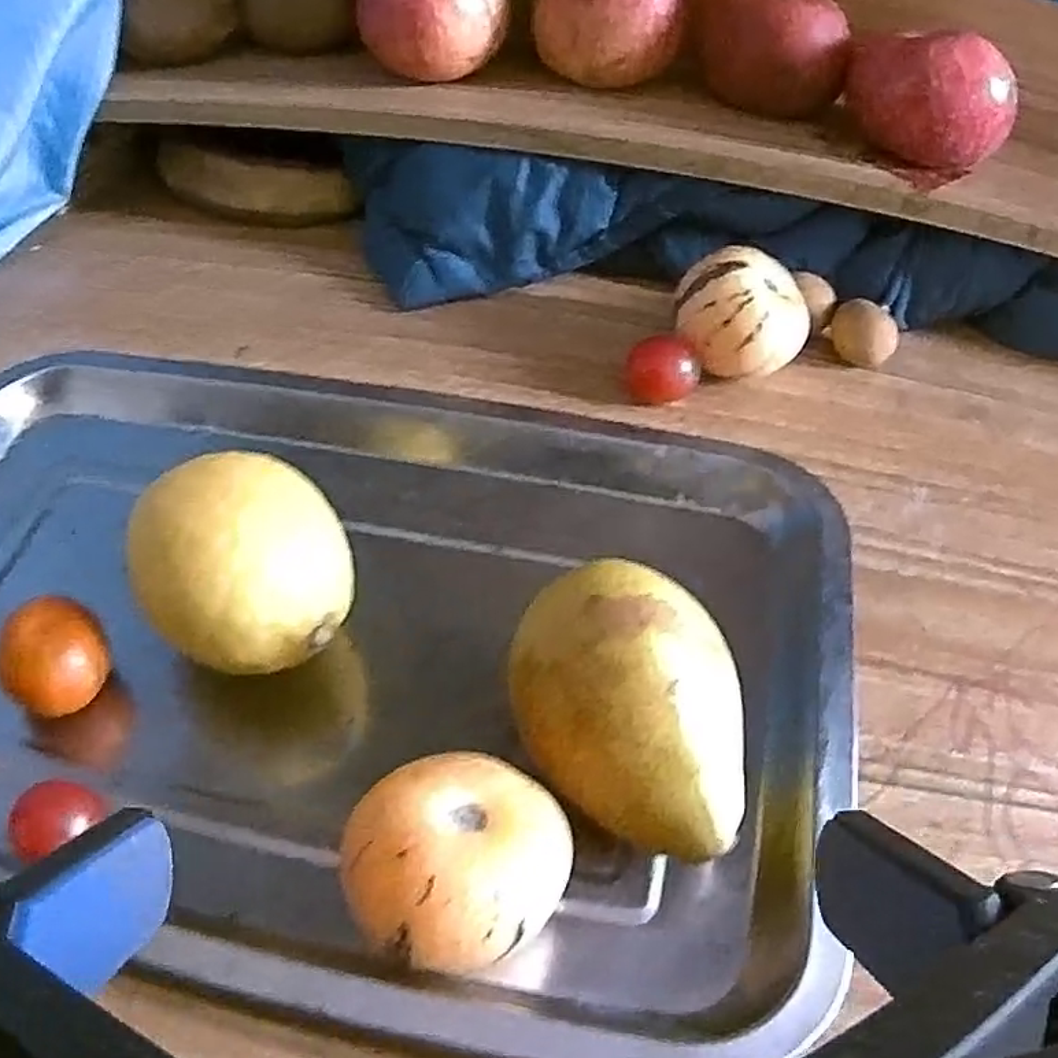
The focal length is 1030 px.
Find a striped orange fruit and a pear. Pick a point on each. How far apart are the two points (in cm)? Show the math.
Striped orange fruit: pixel (451, 859), depth ≈ 19.8 cm
Pear: pixel (624, 706), depth ≈ 21.9 cm
Gap across the image ≈ 4.6 cm
Depth gap = 21.9 - 19.8 = 2.1 cm
Distance = sqrt(gap across the image^2 + depth gap^2) = sqrt(4.6^2 + 2.1^2) = 5.1 cm
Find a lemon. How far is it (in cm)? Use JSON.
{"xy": [237, 565], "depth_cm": 24.4}
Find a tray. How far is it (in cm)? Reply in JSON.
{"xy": [812, 506], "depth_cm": 30.5}
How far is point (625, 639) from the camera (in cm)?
22.3
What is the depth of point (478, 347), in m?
0.386
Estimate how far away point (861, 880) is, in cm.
11.2
